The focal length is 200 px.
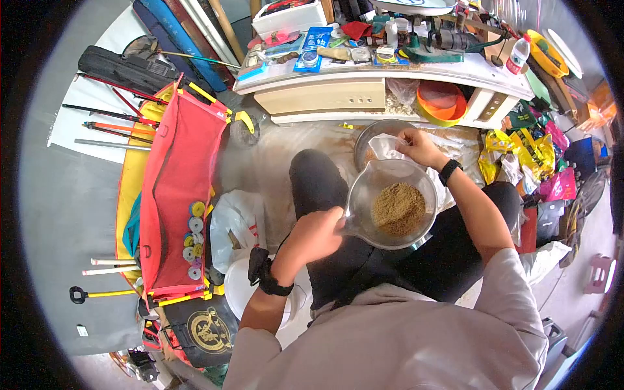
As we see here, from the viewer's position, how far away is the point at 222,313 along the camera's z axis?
87.2cm

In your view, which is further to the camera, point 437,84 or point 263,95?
point 263,95

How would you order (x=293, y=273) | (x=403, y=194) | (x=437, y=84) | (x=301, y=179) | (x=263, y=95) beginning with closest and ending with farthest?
(x=293, y=273)
(x=403, y=194)
(x=301, y=179)
(x=437, y=84)
(x=263, y=95)

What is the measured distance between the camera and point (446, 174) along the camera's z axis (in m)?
0.355

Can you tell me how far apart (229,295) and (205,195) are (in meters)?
0.435

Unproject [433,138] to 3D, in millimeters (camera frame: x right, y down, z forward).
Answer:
(556, -264, 872)

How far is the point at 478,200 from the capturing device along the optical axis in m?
0.296

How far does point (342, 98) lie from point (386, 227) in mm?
631

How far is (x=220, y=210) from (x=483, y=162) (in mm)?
1364

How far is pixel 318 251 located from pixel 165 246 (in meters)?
0.667

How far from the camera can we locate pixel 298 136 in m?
1.104

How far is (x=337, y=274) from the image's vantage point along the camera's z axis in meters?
0.411

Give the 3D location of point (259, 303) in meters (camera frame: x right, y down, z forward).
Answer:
(-0.112, 0.199, 0.297)

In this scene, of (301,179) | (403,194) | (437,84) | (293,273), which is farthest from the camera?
(437,84)

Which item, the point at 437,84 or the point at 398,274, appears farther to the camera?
the point at 437,84

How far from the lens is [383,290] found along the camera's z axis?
1.229 ft

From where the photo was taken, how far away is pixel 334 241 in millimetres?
342

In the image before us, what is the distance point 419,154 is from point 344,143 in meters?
0.619

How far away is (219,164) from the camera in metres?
1.258

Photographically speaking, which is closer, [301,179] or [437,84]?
[301,179]

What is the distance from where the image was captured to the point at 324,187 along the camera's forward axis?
1.577 feet

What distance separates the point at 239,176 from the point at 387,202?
103.9cm

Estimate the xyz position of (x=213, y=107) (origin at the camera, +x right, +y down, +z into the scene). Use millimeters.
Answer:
(-537, -406, 805)
